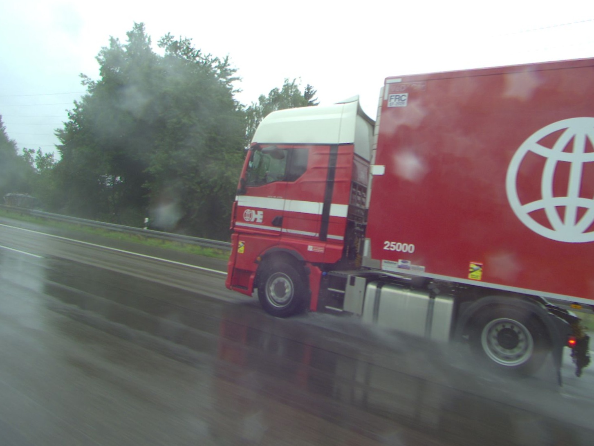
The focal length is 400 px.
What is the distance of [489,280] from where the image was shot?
5383 millimetres

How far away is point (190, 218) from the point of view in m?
28.2

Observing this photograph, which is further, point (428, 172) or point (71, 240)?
point (71, 240)

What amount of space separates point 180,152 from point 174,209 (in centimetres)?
568

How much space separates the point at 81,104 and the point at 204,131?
9386 mm

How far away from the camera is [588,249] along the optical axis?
4.86 meters

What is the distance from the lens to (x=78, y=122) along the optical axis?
3266 centimetres

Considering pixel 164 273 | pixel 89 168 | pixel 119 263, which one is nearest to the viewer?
pixel 164 273

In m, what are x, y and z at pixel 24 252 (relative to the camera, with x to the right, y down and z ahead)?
(-7.51, 0.79, 11.09)

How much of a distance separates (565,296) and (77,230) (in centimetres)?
2420

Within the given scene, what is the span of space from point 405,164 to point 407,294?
2.68 meters

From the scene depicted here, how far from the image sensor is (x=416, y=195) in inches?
243

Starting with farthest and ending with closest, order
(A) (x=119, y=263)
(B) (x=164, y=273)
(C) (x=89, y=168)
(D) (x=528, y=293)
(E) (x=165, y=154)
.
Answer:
(C) (x=89, y=168) > (E) (x=165, y=154) > (A) (x=119, y=263) > (B) (x=164, y=273) > (D) (x=528, y=293)

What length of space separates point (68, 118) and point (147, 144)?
611cm

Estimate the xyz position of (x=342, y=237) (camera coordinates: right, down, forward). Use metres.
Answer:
(0.74, 0.23, 6.60)

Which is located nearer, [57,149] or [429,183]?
[429,183]

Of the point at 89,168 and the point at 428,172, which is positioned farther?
the point at 89,168

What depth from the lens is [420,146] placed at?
6126 millimetres

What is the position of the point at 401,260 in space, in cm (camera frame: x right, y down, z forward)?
(155, 54, 594)

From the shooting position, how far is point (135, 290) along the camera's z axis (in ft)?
25.6

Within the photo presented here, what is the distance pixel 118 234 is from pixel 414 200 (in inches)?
790

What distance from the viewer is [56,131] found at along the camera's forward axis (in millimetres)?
35026

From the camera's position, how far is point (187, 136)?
2737 cm
